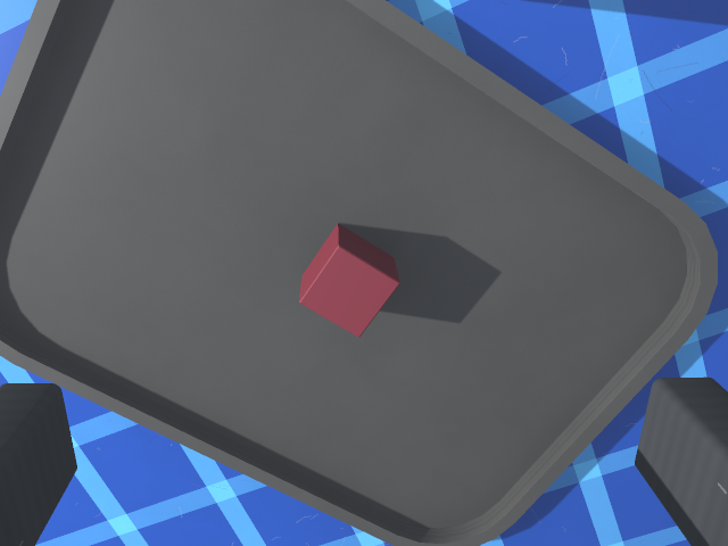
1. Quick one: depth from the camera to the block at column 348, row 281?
236 mm.
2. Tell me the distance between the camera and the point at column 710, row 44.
241 mm.
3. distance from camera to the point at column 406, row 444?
301 mm.
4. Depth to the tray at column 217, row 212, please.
252 mm.
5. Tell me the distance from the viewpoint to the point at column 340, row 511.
302 mm.
